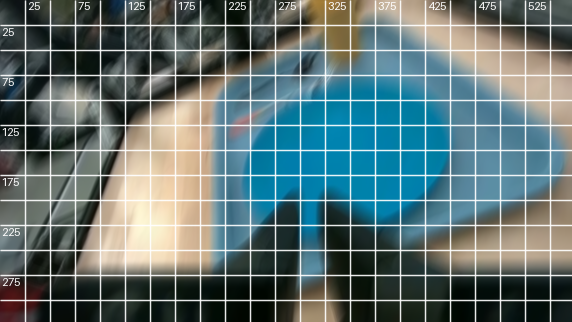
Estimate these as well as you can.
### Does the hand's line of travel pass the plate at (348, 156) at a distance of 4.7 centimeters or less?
No.

